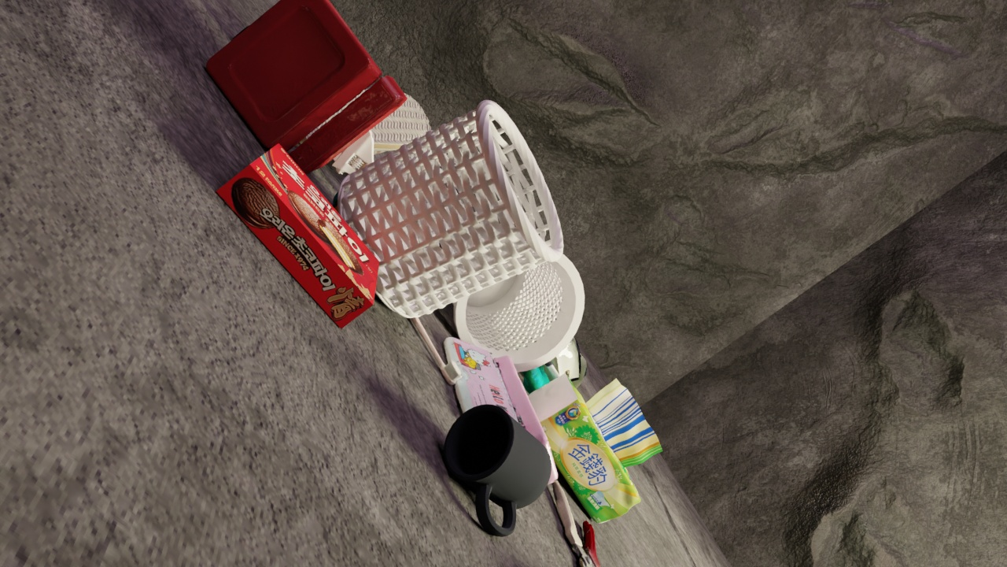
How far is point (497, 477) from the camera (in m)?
0.61
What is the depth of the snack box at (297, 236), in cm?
66.1
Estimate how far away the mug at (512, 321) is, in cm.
134.1
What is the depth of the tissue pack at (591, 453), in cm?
104.2
